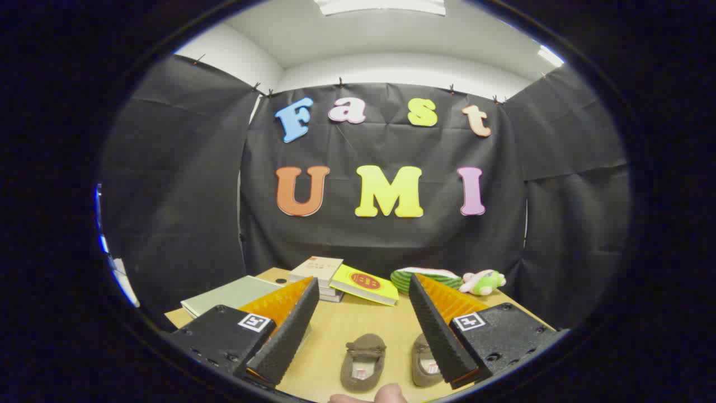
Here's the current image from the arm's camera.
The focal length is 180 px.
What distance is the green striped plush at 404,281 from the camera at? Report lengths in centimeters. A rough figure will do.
Approximately 65 centimeters.
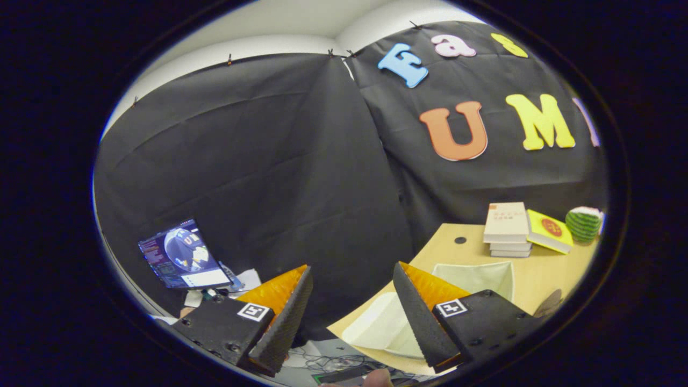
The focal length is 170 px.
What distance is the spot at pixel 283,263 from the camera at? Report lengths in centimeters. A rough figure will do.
Approximately 72 centimeters.
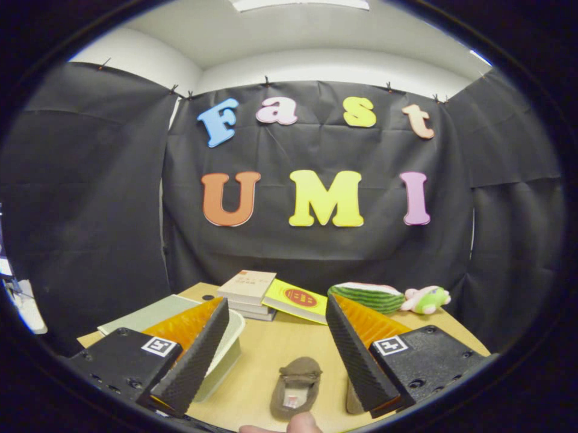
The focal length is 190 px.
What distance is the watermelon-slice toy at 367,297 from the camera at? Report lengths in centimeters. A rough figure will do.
Approximately 58 centimeters.
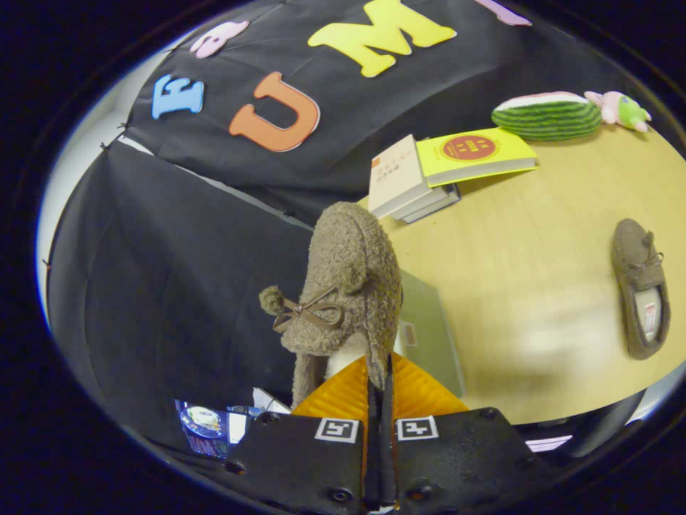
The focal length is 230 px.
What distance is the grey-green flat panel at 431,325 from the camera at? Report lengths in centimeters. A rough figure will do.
Approximately 34 centimeters.
